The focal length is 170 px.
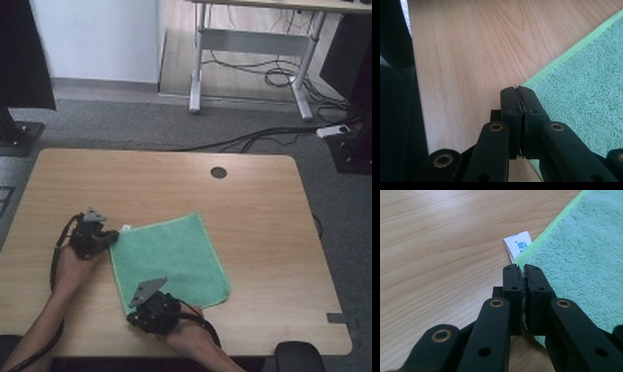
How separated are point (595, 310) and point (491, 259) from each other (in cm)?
7.8

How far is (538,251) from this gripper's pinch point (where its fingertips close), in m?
0.026

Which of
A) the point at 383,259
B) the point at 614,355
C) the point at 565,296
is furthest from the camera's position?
the point at 383,259

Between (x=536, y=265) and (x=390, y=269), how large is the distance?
0.328 feet

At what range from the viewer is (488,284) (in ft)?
0.378

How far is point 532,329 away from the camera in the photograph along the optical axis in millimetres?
80

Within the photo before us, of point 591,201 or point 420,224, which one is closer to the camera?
point 420,224

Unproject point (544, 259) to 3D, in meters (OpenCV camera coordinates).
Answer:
(0.030, -0.015, 0.113)

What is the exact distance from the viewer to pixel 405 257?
0.121 metres

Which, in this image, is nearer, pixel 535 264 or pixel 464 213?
pixel 535 264

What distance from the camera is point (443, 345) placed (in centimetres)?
5.6

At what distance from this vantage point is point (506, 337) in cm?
5.6

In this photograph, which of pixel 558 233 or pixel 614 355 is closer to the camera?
pixel 614 355

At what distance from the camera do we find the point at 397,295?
0.355 feet

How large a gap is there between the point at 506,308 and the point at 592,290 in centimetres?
6.4

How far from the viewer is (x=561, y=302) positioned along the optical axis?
0.074 m

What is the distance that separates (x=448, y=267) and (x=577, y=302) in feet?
0.293

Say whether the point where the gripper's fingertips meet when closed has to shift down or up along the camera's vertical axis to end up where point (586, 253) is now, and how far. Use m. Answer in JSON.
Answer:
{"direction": "up", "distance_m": 0.023}

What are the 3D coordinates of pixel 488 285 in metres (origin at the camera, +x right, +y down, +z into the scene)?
(-0.009, 0.003, 0.115)

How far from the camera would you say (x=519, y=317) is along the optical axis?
7.9 cm

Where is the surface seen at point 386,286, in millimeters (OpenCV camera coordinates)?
(-75, 4, 110)

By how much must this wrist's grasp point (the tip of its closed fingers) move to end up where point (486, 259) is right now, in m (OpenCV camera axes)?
(-0.027, -0.018, 0.013)

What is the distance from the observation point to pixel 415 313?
104 mm

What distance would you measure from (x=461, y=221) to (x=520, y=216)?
51mm

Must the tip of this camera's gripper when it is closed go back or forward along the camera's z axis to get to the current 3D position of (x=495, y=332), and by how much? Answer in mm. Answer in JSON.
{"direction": "back", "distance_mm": 52}

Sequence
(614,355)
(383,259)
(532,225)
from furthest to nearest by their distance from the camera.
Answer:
1. (532,225)
2. (383,259)
3. (614,355)

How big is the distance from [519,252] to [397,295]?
0.278ft
